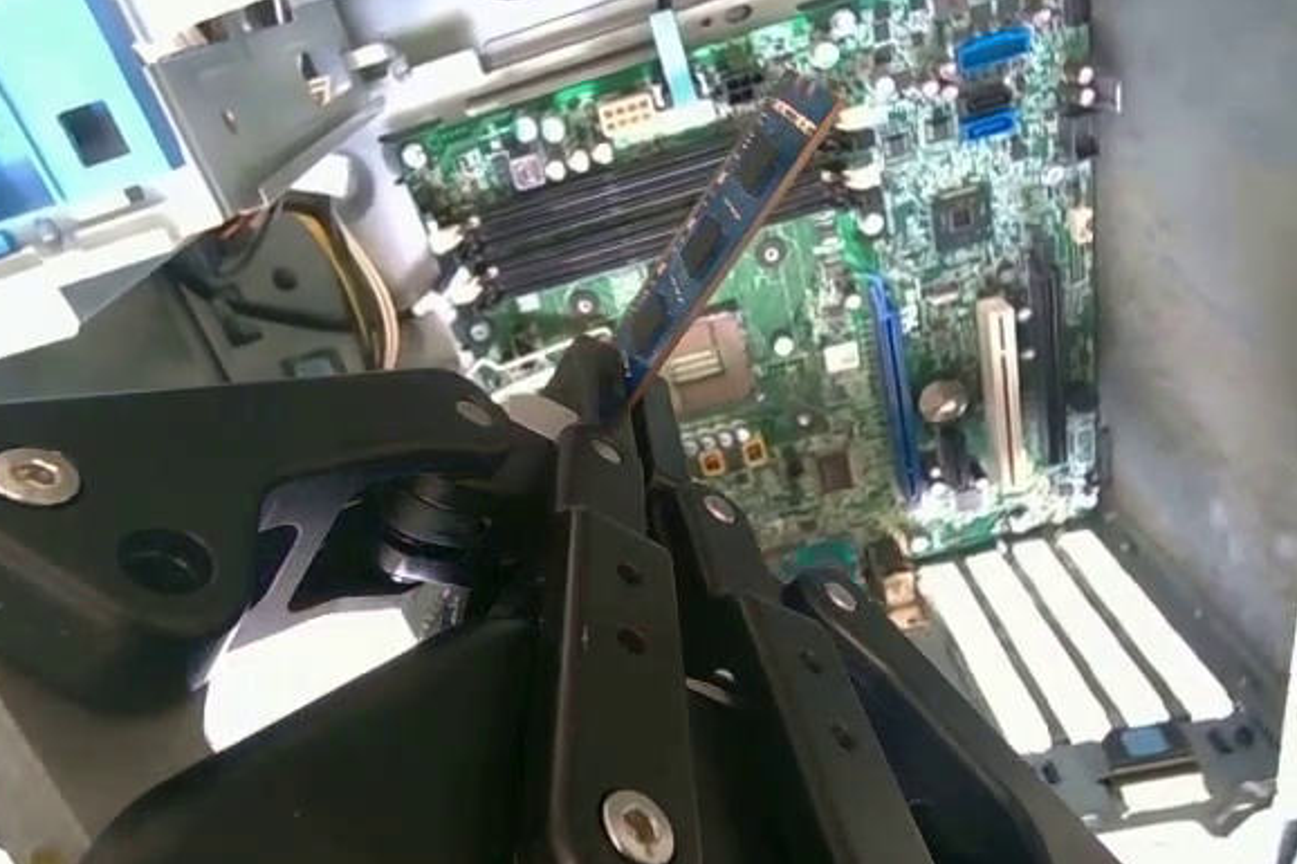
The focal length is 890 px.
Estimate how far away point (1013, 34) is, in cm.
29.6
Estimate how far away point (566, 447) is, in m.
0.116
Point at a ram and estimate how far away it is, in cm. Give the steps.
Location: (728, 218)
Edges: (624, 357), (817, 86)
Span in the image = sqrt((817 - 624)^2 + (357 - 86)^2) = 333 px
Real span ≈ 5.1 cm
Depth = focal length * real span / span in the image = 890 * 5.1 / 333 = 13.6 cm
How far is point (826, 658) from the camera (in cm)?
9.3
